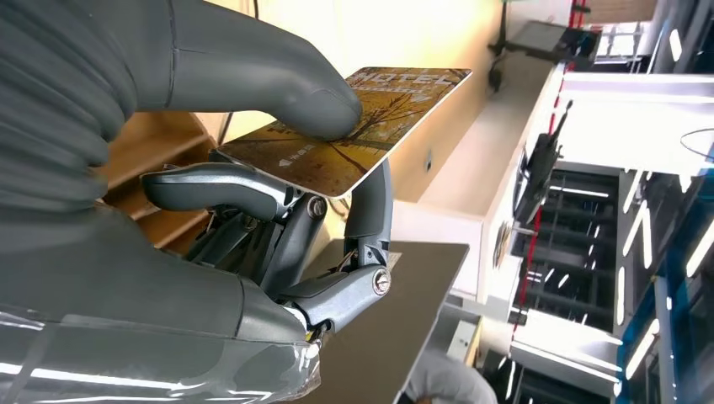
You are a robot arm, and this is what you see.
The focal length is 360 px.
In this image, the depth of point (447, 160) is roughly 45.6in.
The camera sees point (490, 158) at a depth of 43.8in.
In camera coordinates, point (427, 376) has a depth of 63.2in.
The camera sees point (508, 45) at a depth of 58.6in.
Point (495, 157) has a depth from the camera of 43.7in.
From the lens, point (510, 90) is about 61.7in away.
